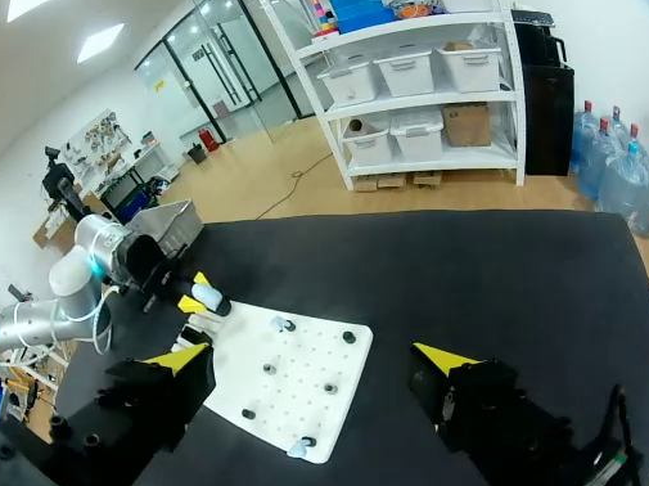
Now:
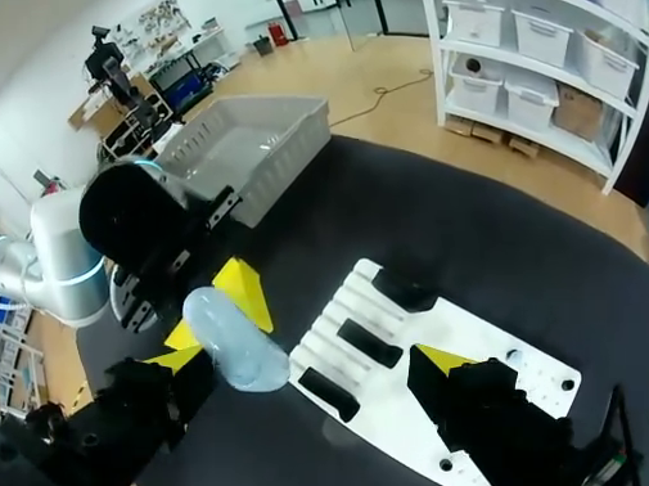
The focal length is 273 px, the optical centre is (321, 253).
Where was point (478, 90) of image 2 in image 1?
[370, 145]
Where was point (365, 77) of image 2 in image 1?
[284, 165]
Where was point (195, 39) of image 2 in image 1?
[137, 154]
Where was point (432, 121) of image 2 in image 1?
[342, 188]
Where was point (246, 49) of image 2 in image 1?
[183, 159]
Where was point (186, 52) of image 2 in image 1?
[130, 168]
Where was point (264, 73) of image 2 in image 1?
[201, 180]
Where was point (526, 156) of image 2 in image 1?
[432, 186]
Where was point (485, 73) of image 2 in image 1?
[372, 128]
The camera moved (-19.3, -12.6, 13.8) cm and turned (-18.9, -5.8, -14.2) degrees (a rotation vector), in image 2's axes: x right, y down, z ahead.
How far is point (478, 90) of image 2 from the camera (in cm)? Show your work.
In image 1: (370, 145)
Lens distortion: too large to triangulate
Estimated depth ≈ 107.3 cm
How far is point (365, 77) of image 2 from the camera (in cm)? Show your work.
In image 1: (284, 165)
Lens distortion: too large to triangulate
Estimated depth ≈ 198.8 cm
